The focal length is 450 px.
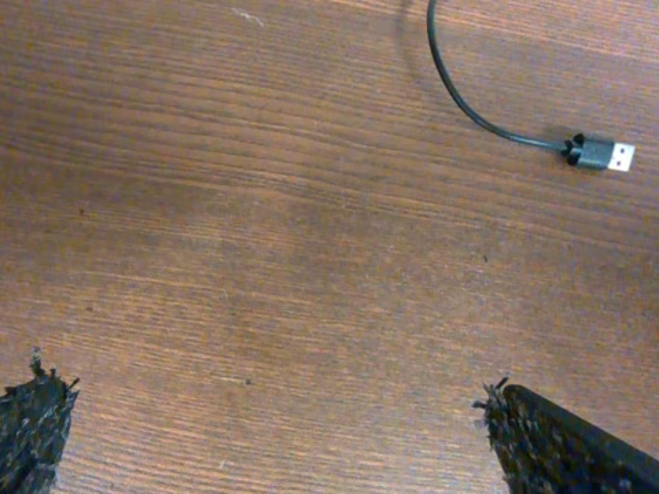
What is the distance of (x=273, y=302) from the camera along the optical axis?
191 mm

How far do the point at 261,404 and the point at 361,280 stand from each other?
2.66 inches

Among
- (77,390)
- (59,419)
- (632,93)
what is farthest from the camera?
(632,93)

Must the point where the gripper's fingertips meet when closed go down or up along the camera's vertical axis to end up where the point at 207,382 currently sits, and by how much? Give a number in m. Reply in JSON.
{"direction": "down", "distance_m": 0.022}

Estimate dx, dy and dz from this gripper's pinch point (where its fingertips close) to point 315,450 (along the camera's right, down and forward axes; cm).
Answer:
(0.3, 5.0, 8.8)

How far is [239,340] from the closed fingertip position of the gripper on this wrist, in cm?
9.6

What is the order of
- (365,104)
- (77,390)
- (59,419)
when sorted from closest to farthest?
(59,419) < (77,390) < (365,104)

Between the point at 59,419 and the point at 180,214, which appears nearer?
the point at 59,419

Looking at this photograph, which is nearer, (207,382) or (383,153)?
(207,382)

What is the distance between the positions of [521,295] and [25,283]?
0.22m

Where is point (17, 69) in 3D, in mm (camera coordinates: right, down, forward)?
(-145, -83, 194)

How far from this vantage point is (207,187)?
19.7cm

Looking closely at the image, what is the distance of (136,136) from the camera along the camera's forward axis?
196 mm

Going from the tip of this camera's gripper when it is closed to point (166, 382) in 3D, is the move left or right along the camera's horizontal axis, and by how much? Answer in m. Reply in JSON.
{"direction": "left", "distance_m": 0.058}

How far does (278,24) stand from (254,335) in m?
0.15

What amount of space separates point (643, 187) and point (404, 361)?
149mm

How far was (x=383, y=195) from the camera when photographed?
209mm

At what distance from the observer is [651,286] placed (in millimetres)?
221

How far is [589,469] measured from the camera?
0.07 metres

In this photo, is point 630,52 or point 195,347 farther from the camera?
point 630,52

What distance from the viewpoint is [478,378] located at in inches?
7.84

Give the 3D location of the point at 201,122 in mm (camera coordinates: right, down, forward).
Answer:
(-60, -58, 202)

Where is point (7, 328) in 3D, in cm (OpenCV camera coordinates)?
(-13.3, 3.4, 17.1)

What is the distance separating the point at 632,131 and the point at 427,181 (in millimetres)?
113

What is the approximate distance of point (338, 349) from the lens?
0.629 ft

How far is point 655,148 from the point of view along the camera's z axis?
237mm

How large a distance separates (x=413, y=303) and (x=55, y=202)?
16.4 cm
